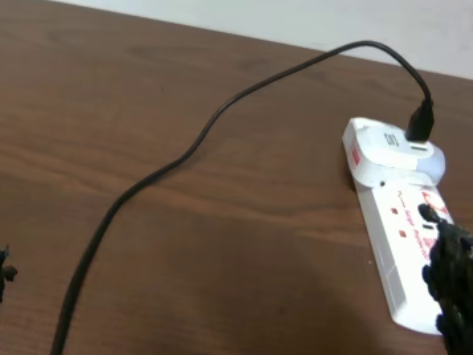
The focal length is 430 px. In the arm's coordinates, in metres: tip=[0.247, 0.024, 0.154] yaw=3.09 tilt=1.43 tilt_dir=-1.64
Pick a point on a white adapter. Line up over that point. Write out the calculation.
White adapter: at (396, 166)
Spot straight below the gripper: below the image
Gap right in the image ≈ 0.162 m
Gap up in the image ≈ 0.198 m
Image right, in the arm's axes = (cos(yaw), sin(yaw)) = (cos(3.09), sin(3.09)) = (-0.999, 0.052)
Image up, in the arm's axes = (-sin(yaw), cos(yaw)) = (-0.052, -0.999)
Move = gap right · image right + gap up · image up = 0.162 · (-0.999, 0.052) + 0.198 · (-0.052, -0.999) = (-0.172, -0.189) m
Target = tip + move = (0.247, 0.024) + (-0.172, -0.189) = (0.075, -0.165) m
Distance to move = √((-0.172)² + (-0.189)²) = 0.256 m
Lined up to begin with (within 0.02 m)? 0.256 ≥ 0.02, so no
